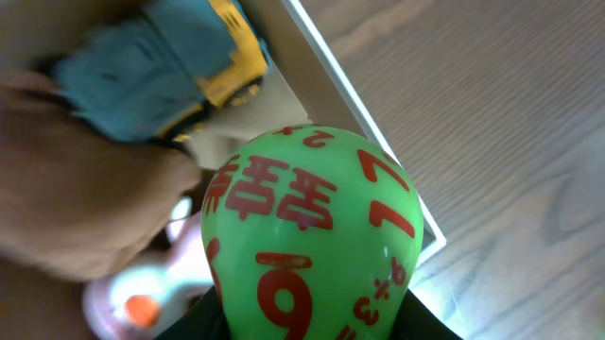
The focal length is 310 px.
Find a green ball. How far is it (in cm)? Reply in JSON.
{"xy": [312, 213], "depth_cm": 6.0}
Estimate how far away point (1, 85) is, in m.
0.137
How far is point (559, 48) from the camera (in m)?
0.254
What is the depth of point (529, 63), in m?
0.251
